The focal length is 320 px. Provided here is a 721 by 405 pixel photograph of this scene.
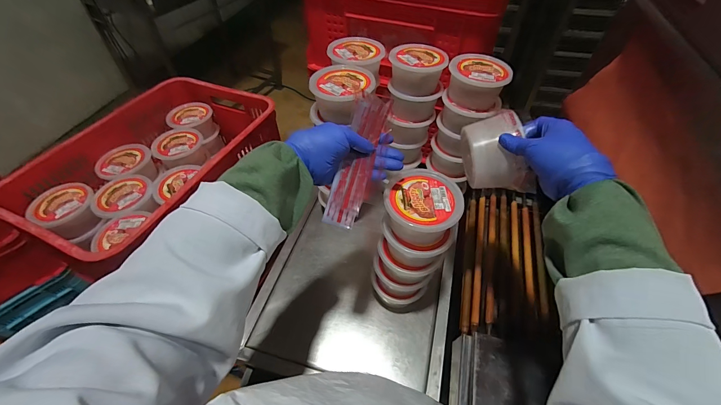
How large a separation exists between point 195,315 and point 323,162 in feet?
0.710

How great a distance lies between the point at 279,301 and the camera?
2.247 feet

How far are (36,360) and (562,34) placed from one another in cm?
216.0

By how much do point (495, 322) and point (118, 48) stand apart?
232.4 cm

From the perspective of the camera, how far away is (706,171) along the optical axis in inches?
13.04

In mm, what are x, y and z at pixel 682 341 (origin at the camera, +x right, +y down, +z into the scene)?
(256, 110, 252)

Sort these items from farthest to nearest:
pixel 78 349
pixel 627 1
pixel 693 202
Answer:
pixel 627 1, pixel 693 202, pixel 78 349

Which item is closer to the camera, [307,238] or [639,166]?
[639,166]

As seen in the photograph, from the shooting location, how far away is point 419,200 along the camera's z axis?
1.573 ft

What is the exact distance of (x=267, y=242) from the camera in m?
0.348

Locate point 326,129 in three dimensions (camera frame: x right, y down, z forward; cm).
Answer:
(-4.3, -9.2, 39.8)

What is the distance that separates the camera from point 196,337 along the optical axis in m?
0.265

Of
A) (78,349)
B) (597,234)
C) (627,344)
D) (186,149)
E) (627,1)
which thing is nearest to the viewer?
(78,349)

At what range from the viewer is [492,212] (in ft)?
2.514

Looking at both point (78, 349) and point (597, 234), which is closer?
point (78, 349)

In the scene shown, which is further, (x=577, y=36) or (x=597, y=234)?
(x=577, y=36)

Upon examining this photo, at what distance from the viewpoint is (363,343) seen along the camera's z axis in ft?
2.091

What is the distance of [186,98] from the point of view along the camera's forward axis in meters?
0.901

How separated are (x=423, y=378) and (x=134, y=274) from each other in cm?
52.5

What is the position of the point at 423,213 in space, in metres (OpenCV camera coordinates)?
(0.092, 0.016, 0.465)

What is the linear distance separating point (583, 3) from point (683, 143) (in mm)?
1614

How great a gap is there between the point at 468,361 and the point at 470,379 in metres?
0.030

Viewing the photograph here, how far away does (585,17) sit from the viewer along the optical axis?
1547 mm
